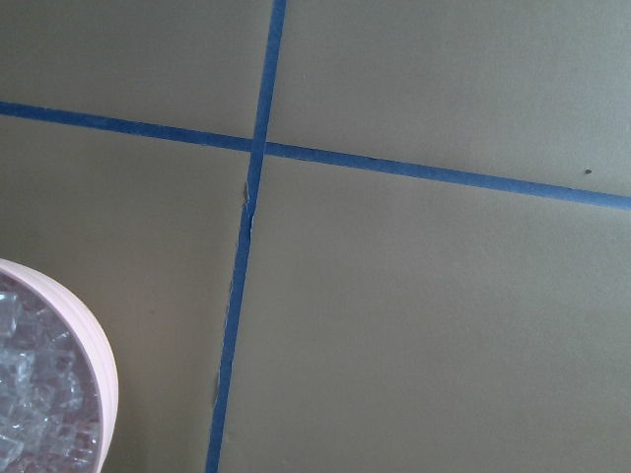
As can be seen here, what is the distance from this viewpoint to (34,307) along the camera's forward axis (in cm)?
29.2

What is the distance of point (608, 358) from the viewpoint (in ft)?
1.22

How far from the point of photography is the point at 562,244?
0.36m

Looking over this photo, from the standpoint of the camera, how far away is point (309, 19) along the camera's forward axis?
1.146ft

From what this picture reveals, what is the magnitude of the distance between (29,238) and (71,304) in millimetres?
108

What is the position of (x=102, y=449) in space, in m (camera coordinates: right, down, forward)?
(-0.128, 0.129, 0.272)

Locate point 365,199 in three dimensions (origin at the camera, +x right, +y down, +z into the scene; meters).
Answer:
(0.038, -0.028, 0.358)

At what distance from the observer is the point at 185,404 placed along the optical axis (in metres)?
0.36

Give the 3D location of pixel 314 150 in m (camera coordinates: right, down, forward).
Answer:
(-0.002, -0.066, 0.355)

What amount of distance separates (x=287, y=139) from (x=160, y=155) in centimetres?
9.8

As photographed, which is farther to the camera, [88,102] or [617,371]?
[617,371]

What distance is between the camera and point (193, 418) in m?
0.36

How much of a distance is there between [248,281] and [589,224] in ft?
0.90

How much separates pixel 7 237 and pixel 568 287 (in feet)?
1.45

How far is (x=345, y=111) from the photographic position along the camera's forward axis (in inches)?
13.93

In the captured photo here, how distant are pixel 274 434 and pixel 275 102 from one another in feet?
0.86

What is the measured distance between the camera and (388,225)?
1.179 feet

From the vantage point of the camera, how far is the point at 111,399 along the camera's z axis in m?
0.28

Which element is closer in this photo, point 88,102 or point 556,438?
point 88,102

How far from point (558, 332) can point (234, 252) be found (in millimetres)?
268
